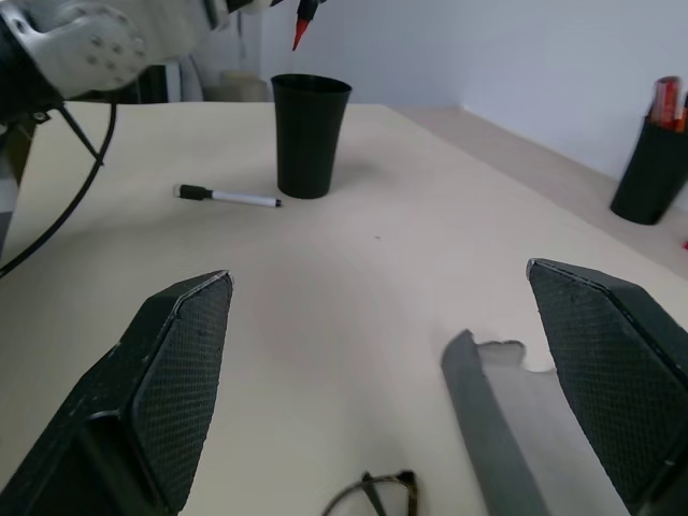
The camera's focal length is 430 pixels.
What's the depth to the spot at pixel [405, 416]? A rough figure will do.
25 cm.
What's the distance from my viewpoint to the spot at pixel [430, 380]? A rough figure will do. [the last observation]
27 cm.
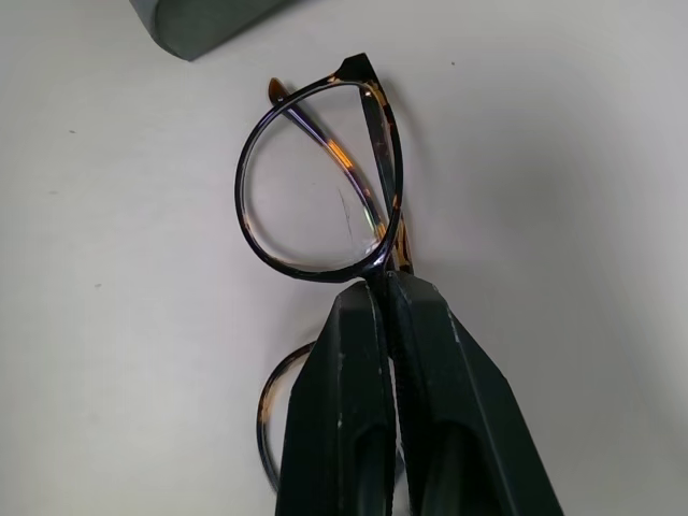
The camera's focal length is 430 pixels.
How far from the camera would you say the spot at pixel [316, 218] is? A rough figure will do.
13 cm.
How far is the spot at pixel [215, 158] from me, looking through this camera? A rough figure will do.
13 cm.
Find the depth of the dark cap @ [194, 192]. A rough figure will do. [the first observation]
43 cm.
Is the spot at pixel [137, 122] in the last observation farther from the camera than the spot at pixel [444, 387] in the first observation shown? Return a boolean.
False
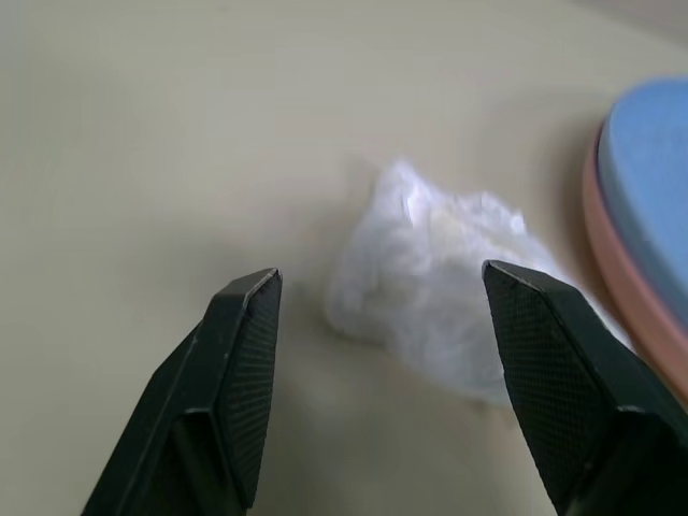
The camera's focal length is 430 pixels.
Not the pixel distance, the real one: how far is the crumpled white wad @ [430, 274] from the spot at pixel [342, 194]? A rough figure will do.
5 cm.
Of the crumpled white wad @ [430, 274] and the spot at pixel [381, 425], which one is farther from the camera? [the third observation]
The crumpled white wad @ [430, 274].
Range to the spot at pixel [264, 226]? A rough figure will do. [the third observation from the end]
41 cm.
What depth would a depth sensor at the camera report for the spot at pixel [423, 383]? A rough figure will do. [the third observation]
11 cm.
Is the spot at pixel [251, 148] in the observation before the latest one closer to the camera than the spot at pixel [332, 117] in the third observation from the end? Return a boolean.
True
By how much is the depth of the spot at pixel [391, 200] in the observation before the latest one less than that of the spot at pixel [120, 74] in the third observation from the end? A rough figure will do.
15 cm.
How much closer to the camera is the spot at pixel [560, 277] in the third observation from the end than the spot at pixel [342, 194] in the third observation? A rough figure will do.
7 cm.
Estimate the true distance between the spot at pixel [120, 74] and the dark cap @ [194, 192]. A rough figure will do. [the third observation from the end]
16 cm.
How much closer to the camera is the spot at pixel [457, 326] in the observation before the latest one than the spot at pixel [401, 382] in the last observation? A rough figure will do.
4 cm.
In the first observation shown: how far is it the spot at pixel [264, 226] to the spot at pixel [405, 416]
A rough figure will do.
23 cm.
